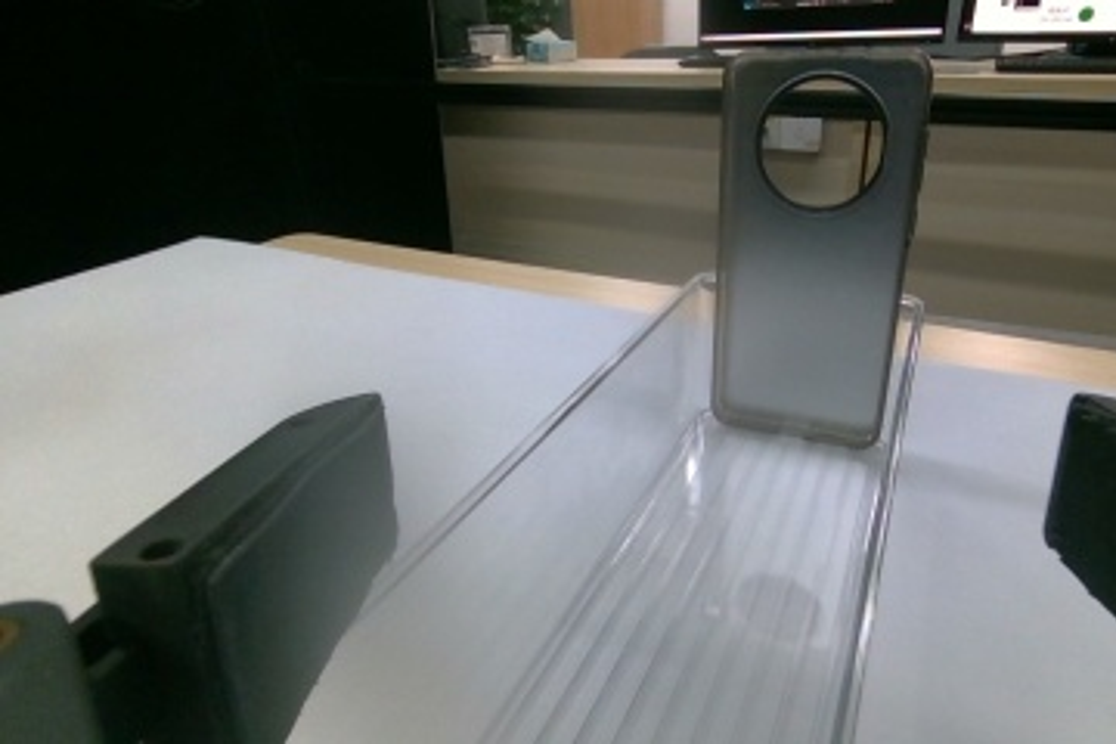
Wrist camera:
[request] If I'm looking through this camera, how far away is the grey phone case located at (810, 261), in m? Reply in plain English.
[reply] The grey phone case located at (810, 261) lies at roughly 0.286 m from the camera.
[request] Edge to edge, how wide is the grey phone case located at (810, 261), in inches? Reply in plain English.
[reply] The real width of the grey phone case located at (810, 261) is roughly 3.0 in.
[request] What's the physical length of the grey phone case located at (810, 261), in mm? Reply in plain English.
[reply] Taking its longest dimension, the grey phone case located at (810, 261) measures about 163 mm.
